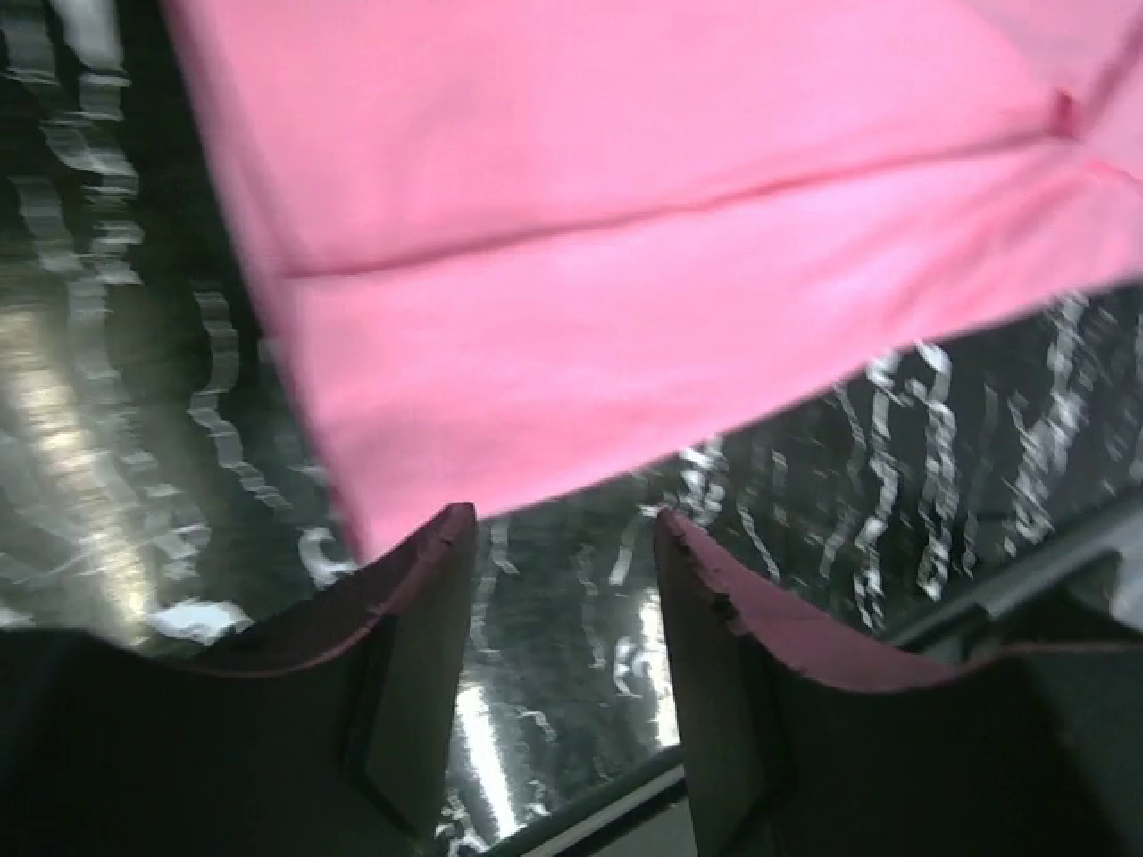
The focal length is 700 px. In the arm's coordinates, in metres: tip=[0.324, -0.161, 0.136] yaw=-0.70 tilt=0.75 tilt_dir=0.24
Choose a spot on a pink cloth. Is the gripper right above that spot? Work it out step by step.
Pink cloth: pixel (558, 240)
Going straight down, the gripper lands at: (407, 406)
Error right in the picture ~ 0.058 m
Error up in the picture ~ 0.058 m
Picture right, in the arm's axes = (cos(yaw), sin(yaw)) = (cos(-0.70), sin(-0.70)) = (0.765, -0.644)
Picture up, in the arm's axes = (-sin(yaw), cos(yaw)) = (0.644, 0.765)
Move = error right * picture right + error up * picture up = 0.058 * (0.765, -0.644) + 0.058 * (0.644, 0.765) = (0.082, 0.007) m
Target = tip + move = (0.324, -0.161) + (0.082, 0.007) = (0.406, -0.154) m
Distance to move = sqrt(0.082**2 + 0.007**2) = 0.082 m
Lined up (within 0.02 m)? 0.082 >= 0.02, so no
